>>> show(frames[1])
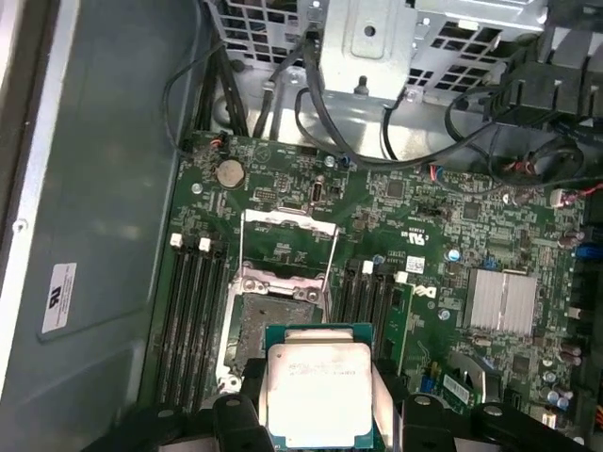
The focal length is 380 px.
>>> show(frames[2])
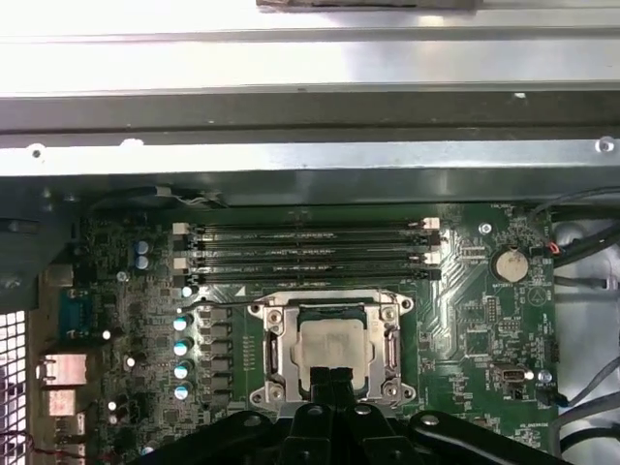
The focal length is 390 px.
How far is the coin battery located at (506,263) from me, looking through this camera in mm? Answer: 236
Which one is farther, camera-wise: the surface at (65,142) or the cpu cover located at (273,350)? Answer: cpu cover located at (273,350)
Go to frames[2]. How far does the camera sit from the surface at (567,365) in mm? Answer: 255
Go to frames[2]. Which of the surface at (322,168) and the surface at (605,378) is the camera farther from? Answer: surface at (605,378)
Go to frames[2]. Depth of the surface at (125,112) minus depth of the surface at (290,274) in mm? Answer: -148
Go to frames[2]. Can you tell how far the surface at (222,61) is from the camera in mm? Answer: 268
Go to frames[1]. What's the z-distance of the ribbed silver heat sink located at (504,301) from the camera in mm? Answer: 263
